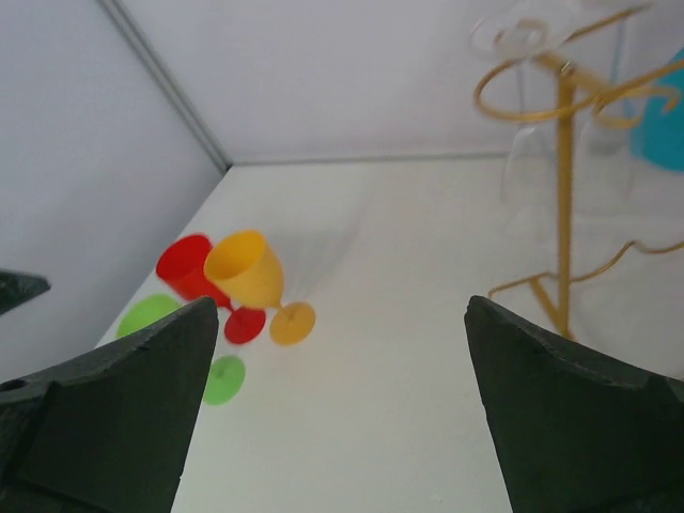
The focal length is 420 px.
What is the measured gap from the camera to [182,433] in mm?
116

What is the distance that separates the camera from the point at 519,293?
0.53 m

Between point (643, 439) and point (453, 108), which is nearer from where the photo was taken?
point (643, 439)

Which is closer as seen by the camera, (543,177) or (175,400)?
(175,400)

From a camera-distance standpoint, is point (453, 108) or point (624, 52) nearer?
point (624, 52)

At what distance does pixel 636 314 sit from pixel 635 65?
13.23 inches

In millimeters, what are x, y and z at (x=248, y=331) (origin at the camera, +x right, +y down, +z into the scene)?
(-150, 117, 645)

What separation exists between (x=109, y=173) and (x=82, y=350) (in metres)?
0.35

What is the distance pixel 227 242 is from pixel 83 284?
43.6cm

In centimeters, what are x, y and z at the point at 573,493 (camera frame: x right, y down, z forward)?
(4.5, 4.7, 8.1)

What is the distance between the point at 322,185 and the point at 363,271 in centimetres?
25.5

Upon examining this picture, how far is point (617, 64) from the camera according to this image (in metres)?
0.56

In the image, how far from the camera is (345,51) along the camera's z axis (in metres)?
0.69

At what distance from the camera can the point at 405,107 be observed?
0.73 metres

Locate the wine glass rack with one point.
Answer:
(563, 203)

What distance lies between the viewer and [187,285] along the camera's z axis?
20.75 inches

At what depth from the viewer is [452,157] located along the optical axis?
74.3 centimetres

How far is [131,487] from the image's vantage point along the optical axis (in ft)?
0.29
